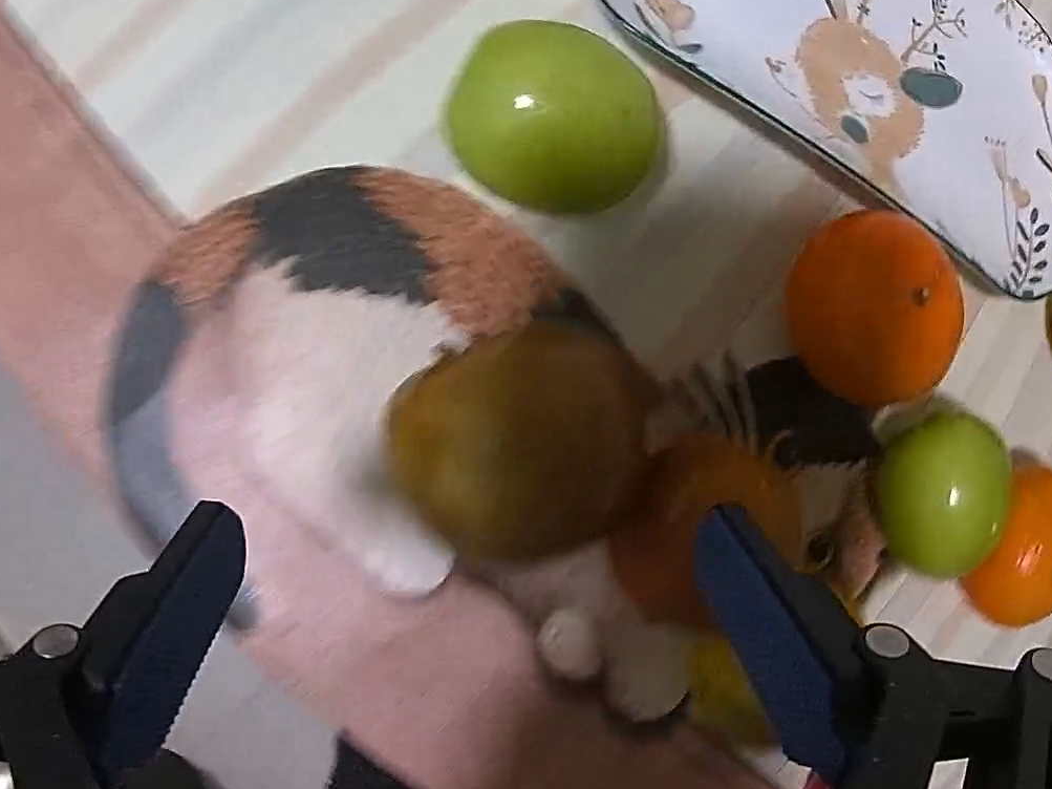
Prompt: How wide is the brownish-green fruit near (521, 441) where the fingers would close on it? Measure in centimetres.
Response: Looks like 6.4cm.

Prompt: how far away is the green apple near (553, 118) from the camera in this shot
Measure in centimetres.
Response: I'd estimate 15.6cm.

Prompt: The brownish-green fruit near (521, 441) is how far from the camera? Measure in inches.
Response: Close to 5.5in.

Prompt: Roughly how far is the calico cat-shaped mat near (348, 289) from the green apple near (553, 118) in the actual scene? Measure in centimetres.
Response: About 8.1cm.

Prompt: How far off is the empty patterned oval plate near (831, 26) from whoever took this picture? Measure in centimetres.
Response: Roughly 20.5cm from the viewpoint.

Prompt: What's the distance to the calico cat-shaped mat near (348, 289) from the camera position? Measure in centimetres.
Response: The depth is 19.5cm.

